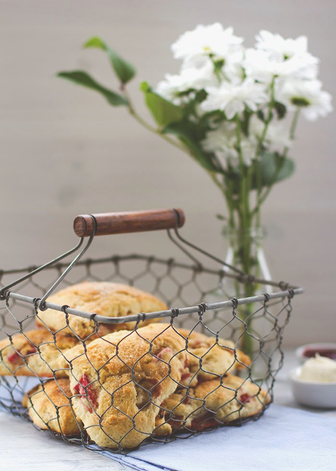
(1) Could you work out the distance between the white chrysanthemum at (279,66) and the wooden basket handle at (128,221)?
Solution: 20.5 cm.
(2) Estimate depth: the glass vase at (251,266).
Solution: 90.5 cm.
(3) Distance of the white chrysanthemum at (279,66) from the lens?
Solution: 82.7 cm.
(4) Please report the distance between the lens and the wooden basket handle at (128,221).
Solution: 76.9 cm.
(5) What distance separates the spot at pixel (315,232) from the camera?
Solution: 106.5 cm.
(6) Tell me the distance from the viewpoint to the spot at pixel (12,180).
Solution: 99.4 cm.
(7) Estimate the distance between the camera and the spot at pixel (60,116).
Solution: 100.1 cm.
